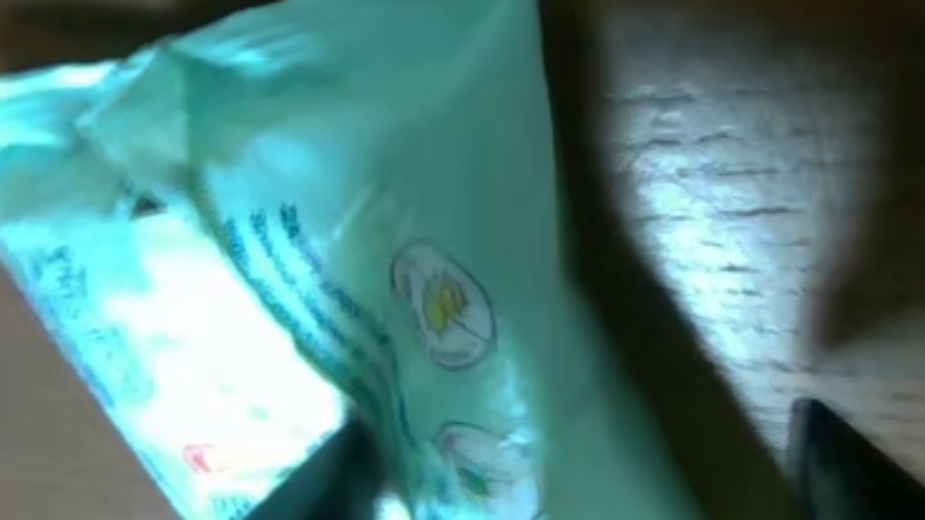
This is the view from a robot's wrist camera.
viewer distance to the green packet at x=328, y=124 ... 7.3 cm
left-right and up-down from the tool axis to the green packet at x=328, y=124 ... left: 2.1 cm, up: 4.6 cm
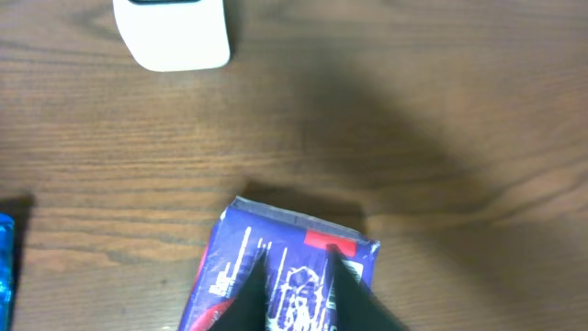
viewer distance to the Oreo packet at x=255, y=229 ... 21.2 cm
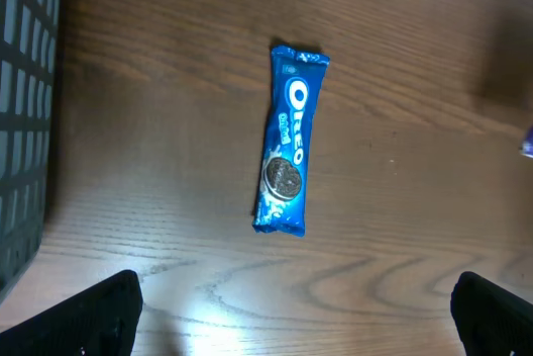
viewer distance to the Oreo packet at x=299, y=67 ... 34.2 cm
